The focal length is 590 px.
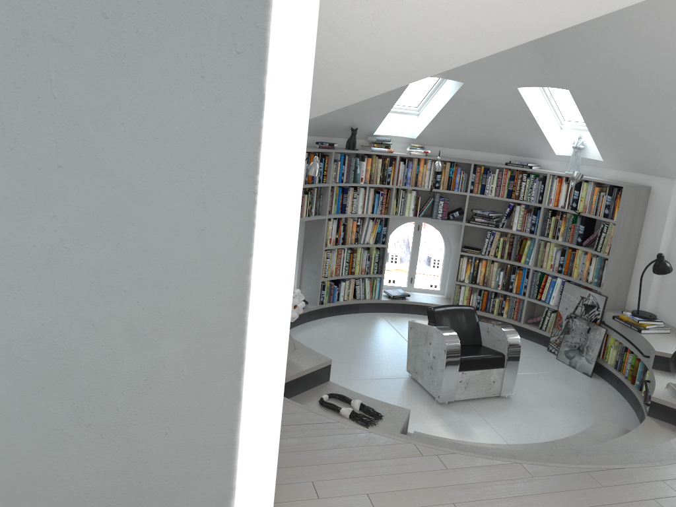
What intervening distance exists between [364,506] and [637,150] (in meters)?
4.75

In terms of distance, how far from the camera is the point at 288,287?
2.18 m

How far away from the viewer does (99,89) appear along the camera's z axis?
6.07 ft

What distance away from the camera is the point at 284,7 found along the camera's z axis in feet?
6.40

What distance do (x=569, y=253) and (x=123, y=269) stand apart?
5.85 meters

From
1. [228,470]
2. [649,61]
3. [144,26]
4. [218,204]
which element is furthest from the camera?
[649,61]

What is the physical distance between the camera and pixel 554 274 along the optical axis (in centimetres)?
686

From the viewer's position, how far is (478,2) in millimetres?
2740

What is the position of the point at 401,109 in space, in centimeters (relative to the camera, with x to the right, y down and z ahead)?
(79, -155, 721)

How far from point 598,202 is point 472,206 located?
5.37 ft

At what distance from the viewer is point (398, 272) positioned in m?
34.2

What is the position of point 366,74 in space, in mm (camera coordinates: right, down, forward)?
(170, -953, 3463)

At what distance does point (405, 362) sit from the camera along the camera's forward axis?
614cm

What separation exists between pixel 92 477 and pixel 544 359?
5533 mm

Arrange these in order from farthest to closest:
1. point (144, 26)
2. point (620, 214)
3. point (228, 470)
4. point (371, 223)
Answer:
point (371, 223), point (620, 214), point (228, 470), point (144, 26)

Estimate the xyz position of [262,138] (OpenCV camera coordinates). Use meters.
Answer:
(-0.26, -0.34, 2.03)

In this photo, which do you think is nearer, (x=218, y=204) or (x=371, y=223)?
(x=218, y=204)

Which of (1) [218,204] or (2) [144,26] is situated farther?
(1) [218,204]

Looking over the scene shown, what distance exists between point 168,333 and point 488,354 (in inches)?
155

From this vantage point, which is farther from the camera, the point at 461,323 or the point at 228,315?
the point at 461,323

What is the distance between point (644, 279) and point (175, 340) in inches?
221

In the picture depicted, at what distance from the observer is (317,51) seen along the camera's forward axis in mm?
3179

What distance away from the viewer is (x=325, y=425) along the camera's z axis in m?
3.42
